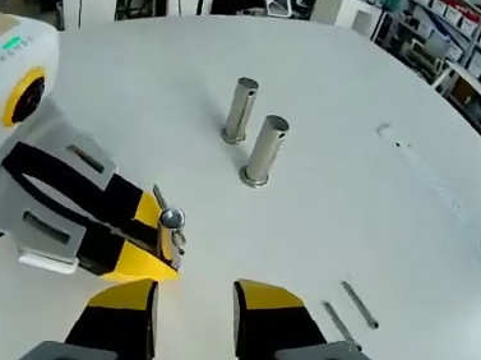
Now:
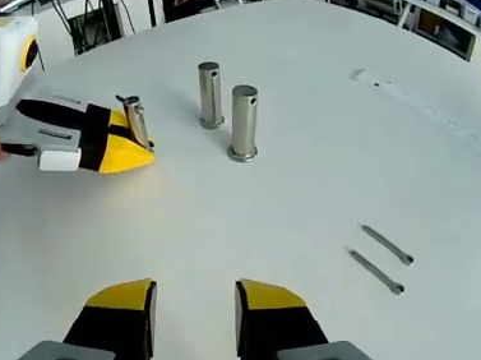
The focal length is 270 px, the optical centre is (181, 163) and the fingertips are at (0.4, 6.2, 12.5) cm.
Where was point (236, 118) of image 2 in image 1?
[260, 145]
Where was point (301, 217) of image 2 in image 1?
[290, 257]
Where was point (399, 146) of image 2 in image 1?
[400, 213]
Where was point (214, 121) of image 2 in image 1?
[235, 137]
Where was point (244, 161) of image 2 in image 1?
[253, 186]
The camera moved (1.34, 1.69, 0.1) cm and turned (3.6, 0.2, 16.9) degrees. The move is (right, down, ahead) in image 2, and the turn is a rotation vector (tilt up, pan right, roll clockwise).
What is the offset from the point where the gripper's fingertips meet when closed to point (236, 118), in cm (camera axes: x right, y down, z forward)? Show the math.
Same point in image 1: (260, 145)
Lens distortion: small
Corrected for the turn = (260, 145) rotated by (-3.6, -0.2, -16.9) degrees = (252, 140)
Shift in y = 140 - 118 = 22 px
Pixels from centre = 140 - 163 = -23 px
Depth = (focal length · move down - pixels from centre · move ahead) / shift = (270 · 1.69 - (-23) · 0.1) / 22 = (456.3 - (-2.3)) / 22 = 458.6 / 22 = 20.8 cm
Right of the camera ≈ 4.4 cm
Down from the camera ≈ -3.5 cm
Offset = (right, down, depth) - fingertips = (4.4, -3.5, 20.8) - (0.4, 6.2, 12.5) = (4.0, -9.7, 8.3) cm
Would the fingertips close on that exact spot? no
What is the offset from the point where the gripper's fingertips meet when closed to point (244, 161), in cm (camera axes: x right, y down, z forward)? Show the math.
Same point in image 1: (253, 186)
Lens distortion: small
Corrected for the turn = (253, 186) rotated by (-3.6, -0.2, -16.9) degrees = (258, 181)
Shift in y = 181 - 161 = 20 px
Pixels from centre = 181 - 163 = 18 px
Depth = (focal length · move down - pixels from centre · move ahead) / shift = (270 · 1.69 - 18 · 0.1) / 20 = (456.3 - 1.8) / 20 = 454.5 / 20 = 22.7 cm
Right of the camera = (x - centre x) · depth / focal length = (244 - 181) · 22.7 / 270 = 5.3 cm
Down from the camera = (y - centre y) · depth / focal length = (161 - 163) · 22.7 / 270 = -0.2 cm
Offset = (right, down, depth) - fingertips = (5.3, -0.2, 22.7) - (0.4, 6.2, 12.5) = (4.9, -6.4, 10.2) cm
Would the fingertips close on that exact spot? no
